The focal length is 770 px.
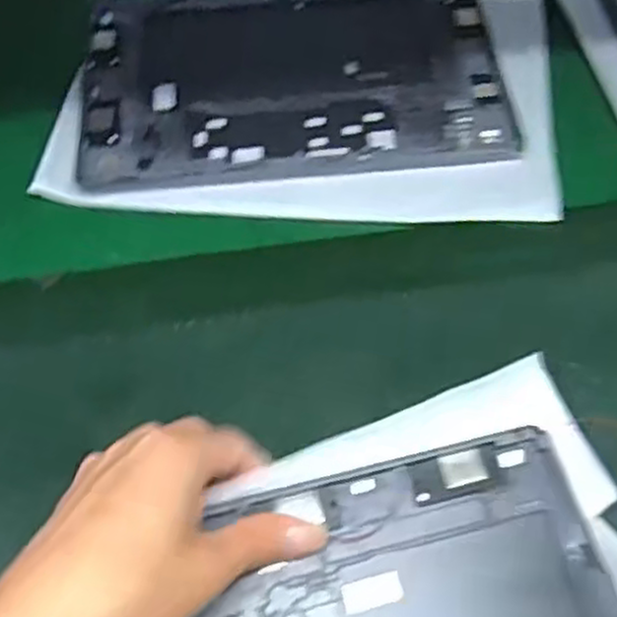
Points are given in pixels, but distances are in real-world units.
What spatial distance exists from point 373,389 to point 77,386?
14.2 centimetres

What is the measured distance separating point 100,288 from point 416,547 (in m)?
0.20

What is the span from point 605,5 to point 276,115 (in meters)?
0.24

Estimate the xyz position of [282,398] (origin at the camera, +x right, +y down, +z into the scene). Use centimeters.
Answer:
(-1.3, 4.4, 37.8)

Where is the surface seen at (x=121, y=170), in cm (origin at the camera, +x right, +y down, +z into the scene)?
(-10.6, -7.8, 44.4)

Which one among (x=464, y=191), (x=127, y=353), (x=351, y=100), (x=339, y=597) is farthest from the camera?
(x=351, y=100)

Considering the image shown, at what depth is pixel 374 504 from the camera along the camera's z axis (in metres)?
0.32

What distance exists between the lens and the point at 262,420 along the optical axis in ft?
1.22

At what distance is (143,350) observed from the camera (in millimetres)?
370

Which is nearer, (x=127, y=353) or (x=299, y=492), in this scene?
(x=299, y=492)

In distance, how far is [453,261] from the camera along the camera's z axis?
39.7 centimetres

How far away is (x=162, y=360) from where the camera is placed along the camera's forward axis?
370 mm

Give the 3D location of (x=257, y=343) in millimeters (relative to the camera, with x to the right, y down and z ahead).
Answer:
(-25, 17, 380)

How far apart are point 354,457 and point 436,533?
1.80 inches

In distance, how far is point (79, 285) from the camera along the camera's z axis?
0.39 meters

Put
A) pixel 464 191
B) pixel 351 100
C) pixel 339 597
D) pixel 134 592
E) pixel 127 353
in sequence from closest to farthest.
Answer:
pixel 134 592
pixel 339 597
pixel 127 353
pixel 464 191
pixel 351 100

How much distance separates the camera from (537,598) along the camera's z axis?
302 millimetres

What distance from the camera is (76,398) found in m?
0.36

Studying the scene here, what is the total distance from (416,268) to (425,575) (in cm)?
15.7

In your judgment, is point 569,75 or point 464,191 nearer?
point 464,191

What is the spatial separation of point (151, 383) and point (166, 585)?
127 millimetres

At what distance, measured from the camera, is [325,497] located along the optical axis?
0.32m
